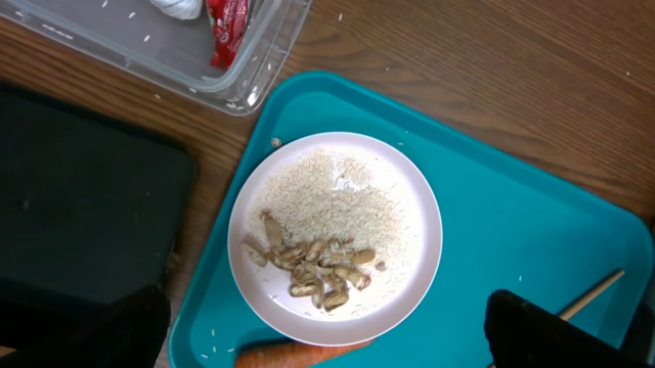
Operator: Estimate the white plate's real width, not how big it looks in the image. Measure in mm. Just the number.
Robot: 187
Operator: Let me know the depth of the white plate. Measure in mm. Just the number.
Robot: 300
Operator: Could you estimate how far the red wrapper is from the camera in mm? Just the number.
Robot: 247
